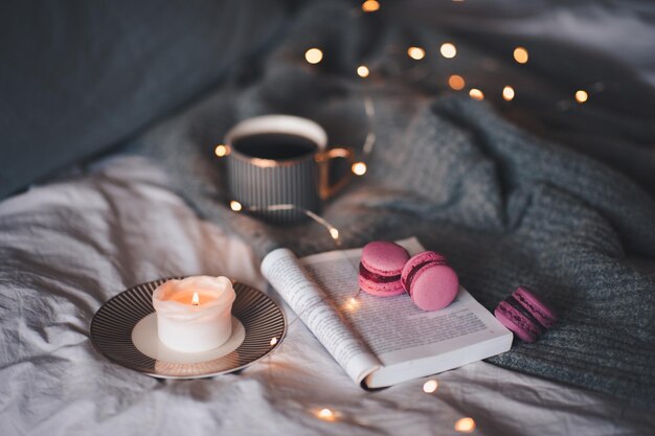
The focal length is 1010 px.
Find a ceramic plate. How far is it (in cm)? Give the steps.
Position in the image: (162, 362)
Edge pixels: (91, 335), (284, 335)
Size in the image = 284 - 91 = 193 px
Real size ≈ 13.9 cm
Distance = focal length · real size / size in the image = 1010 · 13.9 / 193 = 72.7 cm
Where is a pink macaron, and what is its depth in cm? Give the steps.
Position in the image: (430, 280)
Edge pixels: (412, 257), (447, 304)
Size in the image = √((447 - 412)² + (304 - 257)²) = 59 px
Real size ≈ 4.3 cm
Distance = focal length · real size / size in the image = 1010 · 4.3 / 59 = 73.6 cm
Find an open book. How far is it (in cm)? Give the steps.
Position in the image: (381, 320)
Edge pixels: (262, 270), (502, 351)
Size in the image = √((502 - 262)² + (351 - 270)²) = 253 px
Real size ≈ 18.6 cm
Distance = focal length · real size / size in the image = 1010 · 18.6 / 253 = 74.3 cm
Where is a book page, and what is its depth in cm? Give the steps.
Position in the image: (399, 312)
Edge pixels: (300, 261), (491, 339)
Size in the image = √((491 - 300)² + (339 - 261)²) = 206 px
Real size ≈ 15.3 cm
Distance = focal length · real size / size in the image = 1010 · 15.3 / 206 = 75.0 cm
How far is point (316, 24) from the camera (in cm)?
112.2
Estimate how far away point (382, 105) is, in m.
0.997
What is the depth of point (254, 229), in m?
0.861
